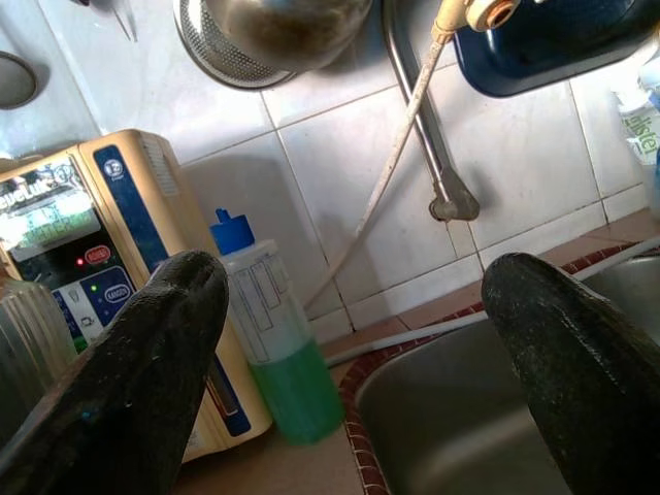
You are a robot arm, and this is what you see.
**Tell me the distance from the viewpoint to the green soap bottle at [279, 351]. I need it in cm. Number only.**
34.2

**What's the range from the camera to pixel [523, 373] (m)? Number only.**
0.084

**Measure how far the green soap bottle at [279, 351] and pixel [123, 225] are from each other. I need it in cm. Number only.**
15.8

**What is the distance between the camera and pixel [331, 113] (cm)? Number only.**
51.5

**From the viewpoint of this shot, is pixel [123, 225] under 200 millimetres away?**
no

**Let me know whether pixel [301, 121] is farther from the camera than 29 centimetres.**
yes

